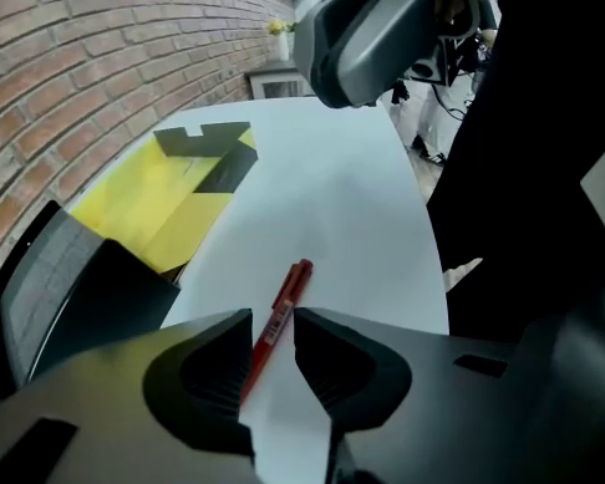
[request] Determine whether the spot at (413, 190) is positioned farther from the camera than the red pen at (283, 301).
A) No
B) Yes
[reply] B
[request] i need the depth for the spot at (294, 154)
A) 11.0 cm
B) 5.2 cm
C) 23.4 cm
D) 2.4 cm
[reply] C
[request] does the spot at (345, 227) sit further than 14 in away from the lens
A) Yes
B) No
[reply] B
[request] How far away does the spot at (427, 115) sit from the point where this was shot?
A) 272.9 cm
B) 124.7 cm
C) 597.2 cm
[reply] B
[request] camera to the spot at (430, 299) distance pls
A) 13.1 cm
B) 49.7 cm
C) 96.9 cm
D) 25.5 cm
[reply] A
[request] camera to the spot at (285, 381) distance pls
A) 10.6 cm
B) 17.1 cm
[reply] A
